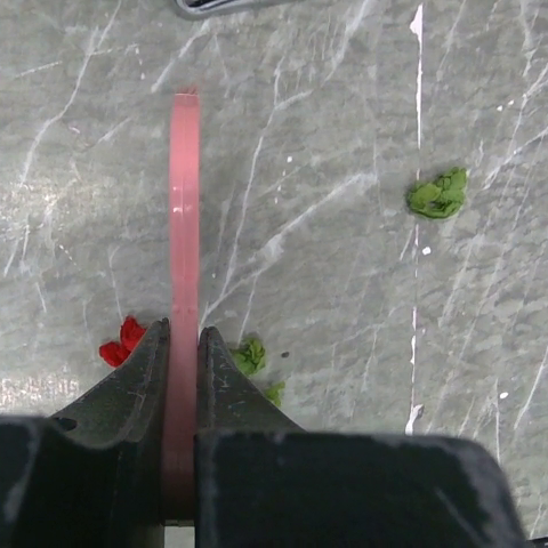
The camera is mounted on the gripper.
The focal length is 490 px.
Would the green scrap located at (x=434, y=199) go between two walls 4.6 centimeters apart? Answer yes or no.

Yes.

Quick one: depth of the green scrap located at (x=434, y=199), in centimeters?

35.0 centimeters.

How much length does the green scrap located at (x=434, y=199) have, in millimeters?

42 millimeters.

